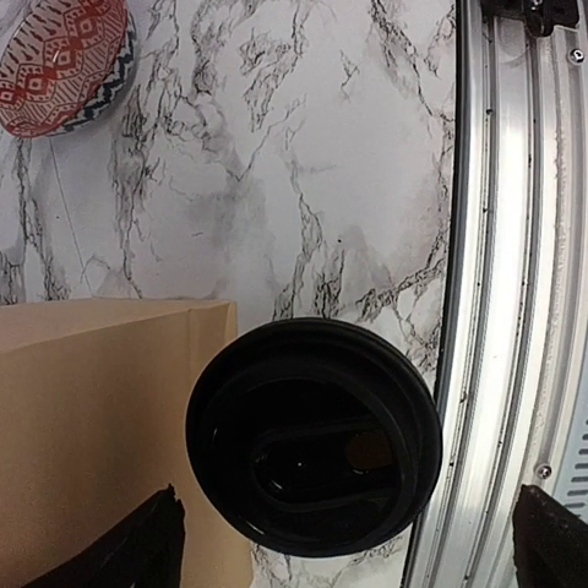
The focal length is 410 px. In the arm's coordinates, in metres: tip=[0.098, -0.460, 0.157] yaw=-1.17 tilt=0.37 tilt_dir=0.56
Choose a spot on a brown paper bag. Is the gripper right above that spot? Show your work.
Brown paper bag: at (67, 392)
Where the gripper would land: (352, 471)
Gap right in the picture ≈ -0.081 m
Gap up in the picture ≈ 0.028 m
Picture right, in the arm's axes = (cos(yaw), sin(yaw)) = (cos(-1.17), sin(-1.17)) = (0.390, -0.921)
Picture up, in the arm's axes = (-sin(yaw), cos(yaw)) = (0.921, 0.390)
Move = gap right · picture right + gap up · picture up = -0.081 · (0.390, -0.921) + 0.028 · (0.921, 0.390) = (-0.006, 0.086) m
Target = tip + move = (0.098, -0.460) + (-0.006, 0.086) = (0.092, -0.374) m
Length of the move = √((-0.006)² + 0.086²) = 0.086 m
Lined up (within 0.02 m)? 0.086 ≥ 0.02, so no
